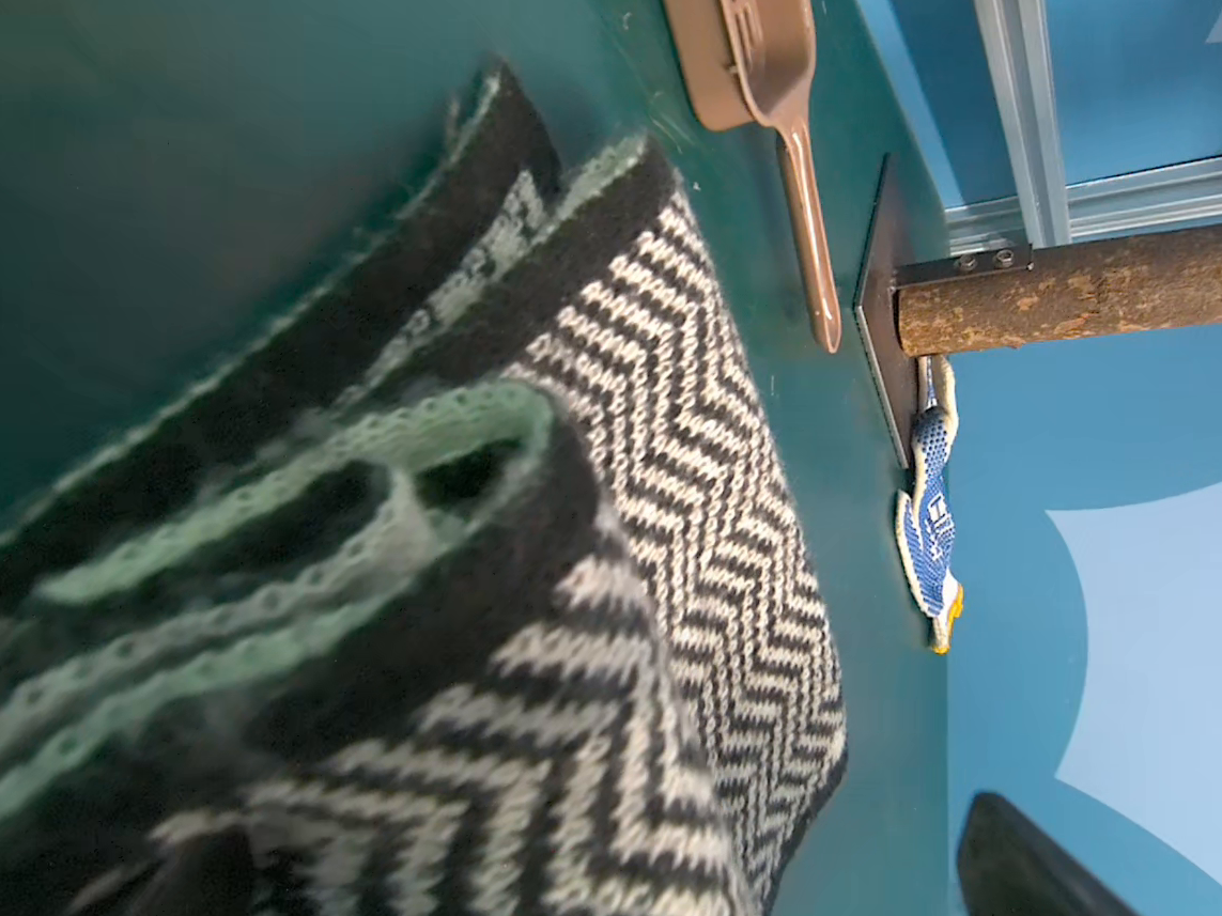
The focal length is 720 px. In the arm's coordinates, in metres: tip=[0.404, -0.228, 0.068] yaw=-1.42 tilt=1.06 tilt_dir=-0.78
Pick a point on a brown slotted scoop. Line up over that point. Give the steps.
Brown slotted scoop: at (736, 88)
Where the gripper would land: (602, 784)
Gap right in the image ≈ 0.125 m
Gap up in the image ≈ 0.146 m
Image right, in the arm's axes = (cos(yaw), sin(yaw)) = (cos(-1.42), sin(-1.42)) = (0.150, -0.989)
Image up, in the arm's axes = (-sin(yaw), cos(yaw)) = (0.989, 0.150)
Move = gap right × image right + gap up × image up = 0.125 × (0.150, -0.989) + 0.146 × (0.989, 0.150) = (0.163, -0.102) m
Goal = tip + move = (0.404, -0.228) + (0.163, -0.102) = (0.567, -0.330) m
Distance to move = √(0.163² + (-0.102)²) = 0.192 m
Lined up already (within 0.02 m)? 0.192 ≥ 0.02, so no
